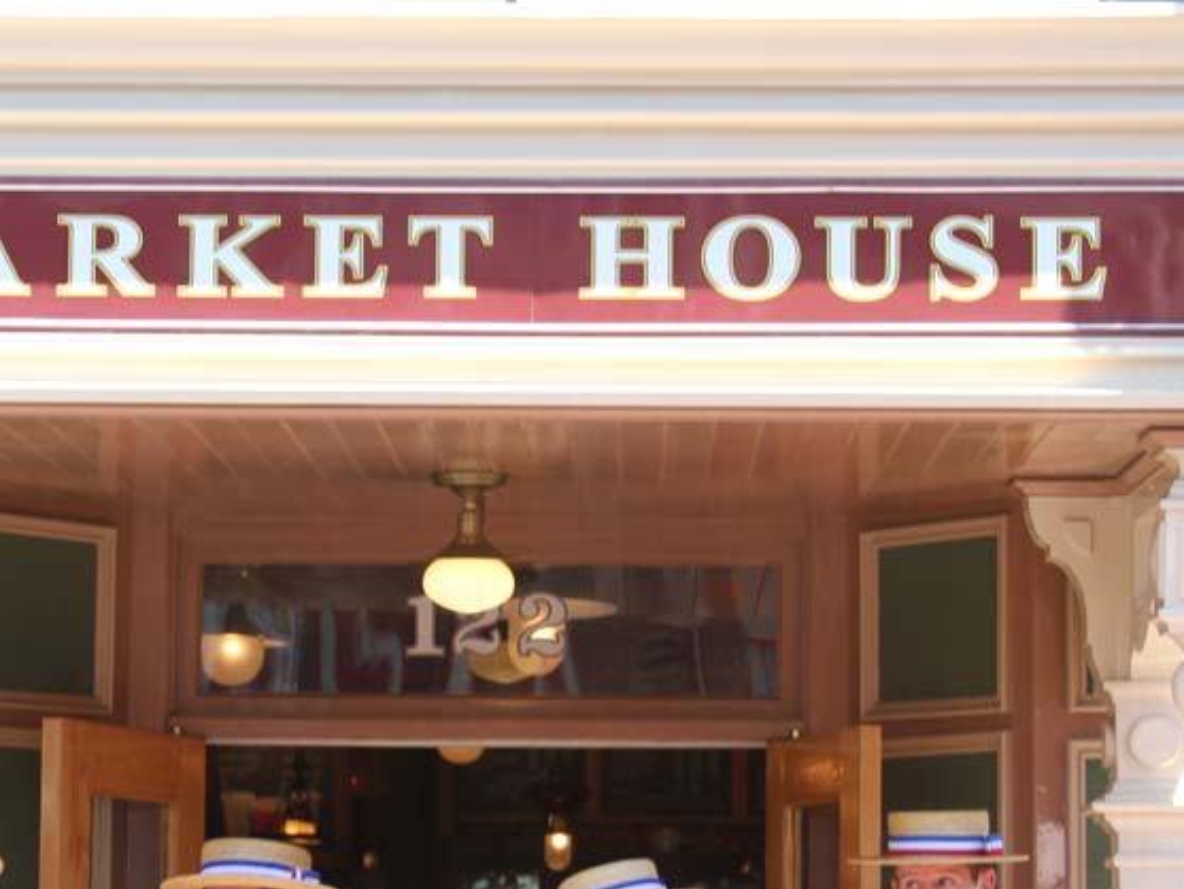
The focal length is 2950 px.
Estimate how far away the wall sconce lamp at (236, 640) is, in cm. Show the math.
Edges: (254, 618), (204, 678)
Real size ≈ 23.2 cm
Size in pixels = √((254 − 204)² + (678 − 618)²) = 78 px
Depth = focal length × real size ÷ size in pixels = 2950 × 23.2 ÷ 78 = 877.4 cm
